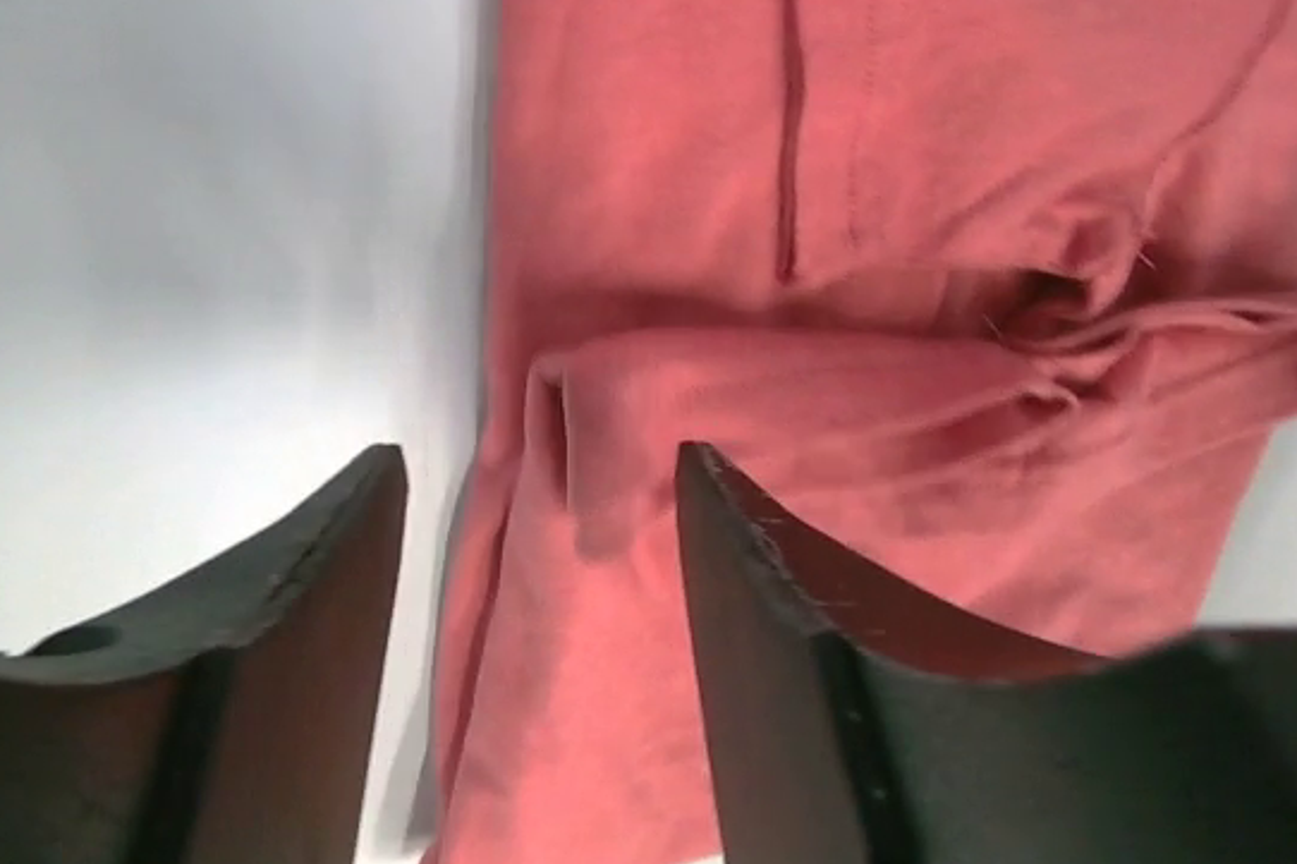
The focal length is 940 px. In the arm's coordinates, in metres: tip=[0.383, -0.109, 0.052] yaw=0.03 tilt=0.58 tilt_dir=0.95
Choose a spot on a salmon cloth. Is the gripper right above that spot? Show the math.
Salmon cloth: pixel (924, 135)
Going straight down, the gripper lands at: (469, 358)
Error right in the image ≈ 0.100 m
Error up in the image ≈ 0.034 m
Image right, in the arm's axes = (cos(yaw), sin(yaw)) = (cos(0.03), sin(0.03)) = (1.000, 0.030)
Image up, in the arm's axes = (-sin(yaw), cos(yaw)) = (-0.030, 1.000)
Move = error right × image right + error up × image up = 0.100 × (1.000, 0.030) + 0.034 × (-0.030, 1.000) = (0.099, 0.037) m
New position = tip + move = (0.383, -0.109) + (0.099, 0.037) = (0.482, -0.072) m
Length of the move = √(0.099² + 0.037²) = 0.106 m
Lined up (within 0.02 m)? 0.106 ≥ 0.02, so no
